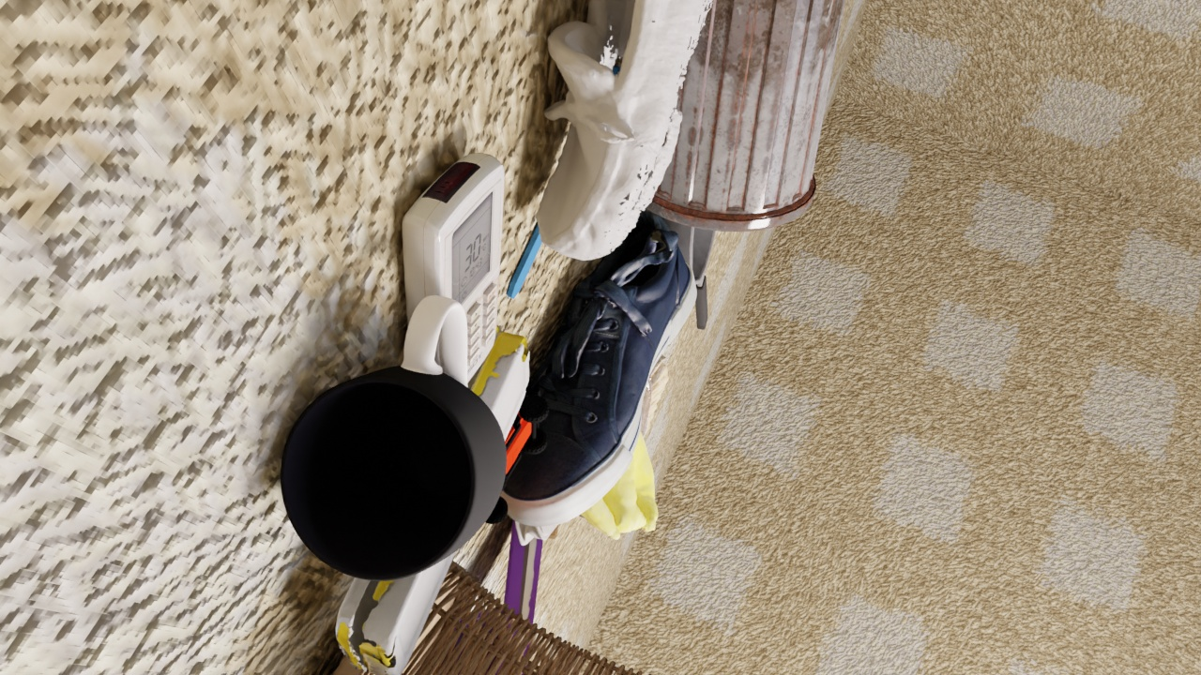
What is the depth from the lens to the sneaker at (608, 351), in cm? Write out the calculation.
Edge pixels: (650, 214), (544, 527)
True size across the line of sight: about 25.8 cm
Size in the image = sqrt((650 - 544)^2 + (527 - 214)^2) = 330 px
Focal length: about 860 px
Distance = focal length * true size / size in the image = 860 * 25.8 / 330 = 67.2 cm
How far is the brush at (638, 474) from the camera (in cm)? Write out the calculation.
Edge pixels: (651, 379), (583, 518)
True size across the line of sight: about 16.2 cm
Size in the image = sqrt((651 - 583)^2 + (518 - 379)^2) = 155 px
Distance = focal length * true size / size in the image = 860 * 16.2 / 155 = 89.9 cm
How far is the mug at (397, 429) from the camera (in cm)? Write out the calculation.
Edge pixels: (284, 504), (466, 339)
True size across the line of sight: about 11.2 cm
Size in the image = sqrt((466 - 284)^2 + (504 - 339)^2) = 246 px
Distance = focal length * true size / size in the image = 860 * 11.2 / 246 = 39.2 cm
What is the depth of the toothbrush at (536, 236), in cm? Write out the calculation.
Edge pixels: (613, 66), (509, 297)
True size across the line of sight: about 16.4 cm
Size in the image = sqrt((613 - 509)^2 + (297 - 66)^2) = 253 px
Distance = focal length * true size / size in the image = 860 * 16.4 / 253 = 55.7 cm
